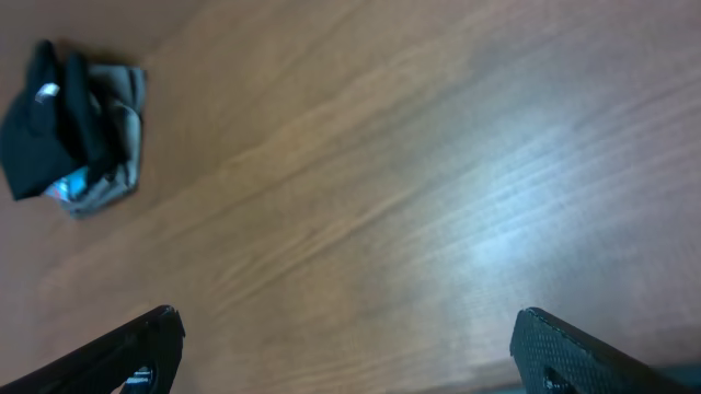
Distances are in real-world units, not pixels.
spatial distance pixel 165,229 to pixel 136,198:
131 millimeters
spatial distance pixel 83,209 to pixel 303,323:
623 millimeters
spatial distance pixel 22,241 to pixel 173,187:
698 millimeters
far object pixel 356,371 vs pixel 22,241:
pixel 22,241
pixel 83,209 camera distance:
759 millimeters
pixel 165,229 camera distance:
623 millimeters
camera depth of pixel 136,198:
695 millimeters
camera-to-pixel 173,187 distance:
636 millimeters
